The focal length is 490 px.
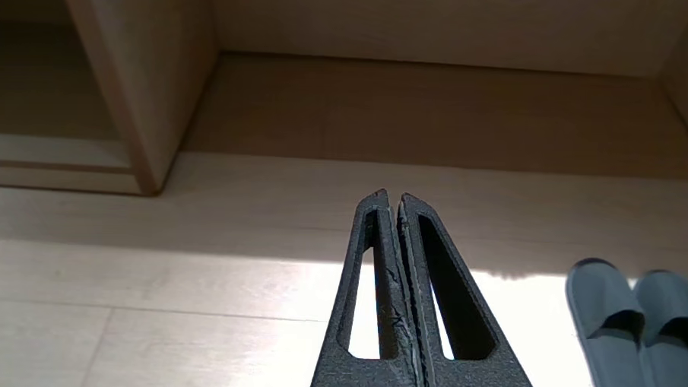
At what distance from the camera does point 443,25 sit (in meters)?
1.229

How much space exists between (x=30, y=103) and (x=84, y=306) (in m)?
0.499

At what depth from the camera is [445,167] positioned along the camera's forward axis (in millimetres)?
1054

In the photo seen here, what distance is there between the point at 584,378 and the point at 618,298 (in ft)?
0.451

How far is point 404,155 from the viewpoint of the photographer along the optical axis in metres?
1.075

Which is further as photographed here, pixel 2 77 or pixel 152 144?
pixel 2 77

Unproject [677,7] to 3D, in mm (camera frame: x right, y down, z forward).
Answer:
(785, -435, 1154)

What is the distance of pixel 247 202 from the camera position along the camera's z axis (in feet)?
3.214

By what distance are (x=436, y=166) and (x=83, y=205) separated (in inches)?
28.15

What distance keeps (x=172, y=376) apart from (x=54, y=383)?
17.2 centimetres

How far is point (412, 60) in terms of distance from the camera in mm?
1303

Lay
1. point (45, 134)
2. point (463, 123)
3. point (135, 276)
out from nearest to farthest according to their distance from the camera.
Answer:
1. point (135, 276)
2. point (45, 134)
3. point (463, 123)

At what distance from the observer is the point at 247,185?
39.86 inches

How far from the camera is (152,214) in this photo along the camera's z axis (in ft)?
3.133

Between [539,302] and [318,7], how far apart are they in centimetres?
85.1

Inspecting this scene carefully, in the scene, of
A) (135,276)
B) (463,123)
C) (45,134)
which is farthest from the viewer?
(463,123)

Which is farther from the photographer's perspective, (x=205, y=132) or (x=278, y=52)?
(x=278, y=52)

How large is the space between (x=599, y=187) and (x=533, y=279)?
0.300 m

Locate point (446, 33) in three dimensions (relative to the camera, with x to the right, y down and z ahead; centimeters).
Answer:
(25.7, -39.6, 124.5)

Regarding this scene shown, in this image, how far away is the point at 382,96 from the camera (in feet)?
3.993

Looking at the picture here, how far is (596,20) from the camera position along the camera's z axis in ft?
3.904

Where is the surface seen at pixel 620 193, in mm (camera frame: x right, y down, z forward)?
(577, 0, 1007)
